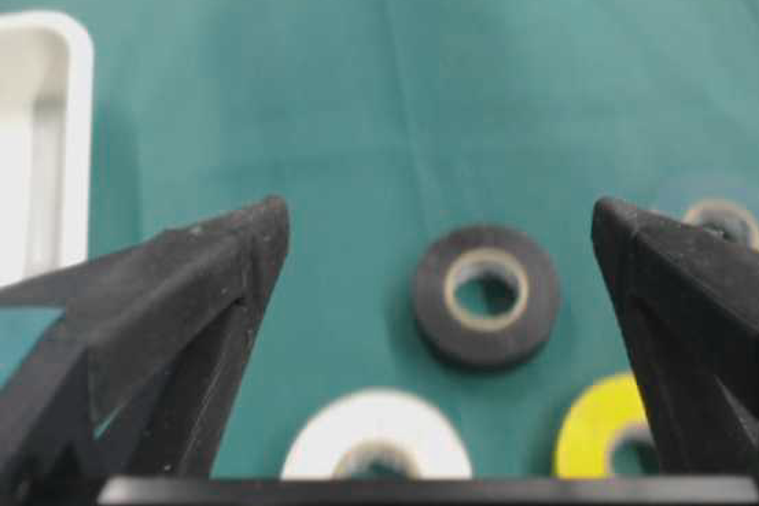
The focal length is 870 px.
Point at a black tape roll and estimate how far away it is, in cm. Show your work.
Location: (474, 253)
Endpoints: (413, 296), (559, 296)
Apparent span = 559 − 413 = 146 px
Actual span ≈ 6.6 cm
Depth = focal length × actual span / apparent span = 870 × 6.6 / 146 = 39.3 cm
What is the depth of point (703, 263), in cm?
12.0
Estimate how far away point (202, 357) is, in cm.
13.6
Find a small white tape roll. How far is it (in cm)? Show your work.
Location: (386, 427)
Endpoints: (299, 434), (455, 433)
Apparent span = √((455 − 299)² + (434 − 433)²) = 156 px
Actual span ≈ 6.5 cm
Depth = focal length × actual span / apparent span = 870 × 6.5 / 156 = 36.2 cm
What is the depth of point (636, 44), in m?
0.50
